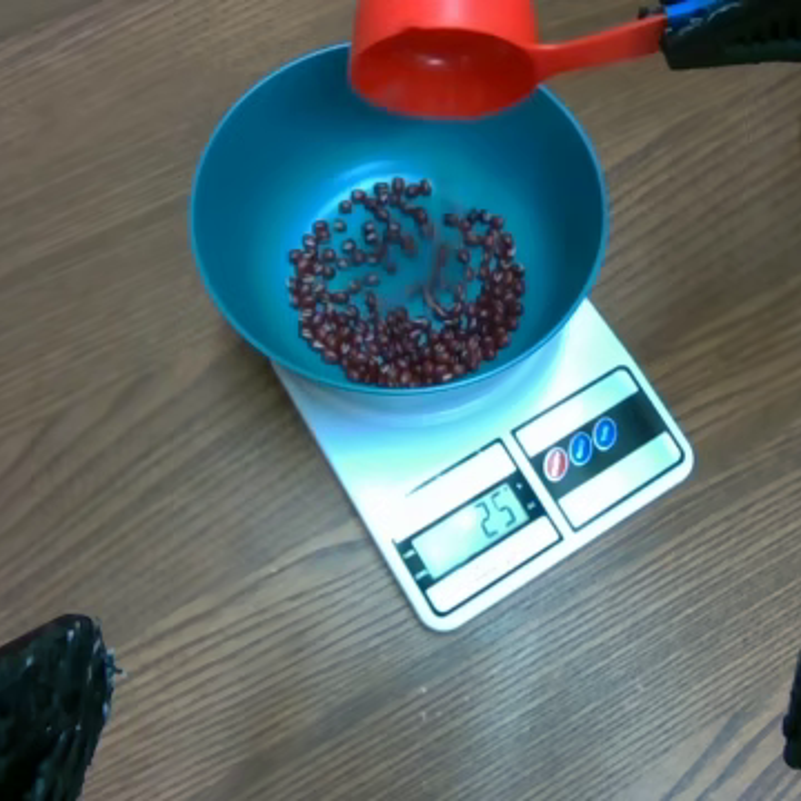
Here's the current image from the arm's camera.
Operator: Which way to the white scale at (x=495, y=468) from the tool tip, left or right?
Robot: right
Operator: Which way to the blue bowl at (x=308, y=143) from the tool tip, left or right?
Robot: left
Operator: Distance the end effector must still advance to come level with the white scale (inches)?
Robot: 8.6 inches
Operator: Robot, how far forward along the gripper's axis is the scoop at (x=450, y=58) from your fingertips (inches)?
Robot: 7.7 inches
Operator: What's the distance from my viewpoint to the blue bowl (inches)?
Robot: 13.3 inches
Operator: What lateral and vertical jog brings the TCP onto the line toward the scoop at (x=450, y=58) (inches)?
Robot: left: 0.1 inches, then up: 2.7 inches
